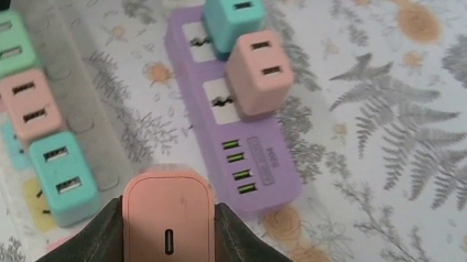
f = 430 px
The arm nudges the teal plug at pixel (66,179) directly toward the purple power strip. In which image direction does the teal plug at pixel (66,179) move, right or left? right
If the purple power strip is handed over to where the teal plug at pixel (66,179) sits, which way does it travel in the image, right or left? left
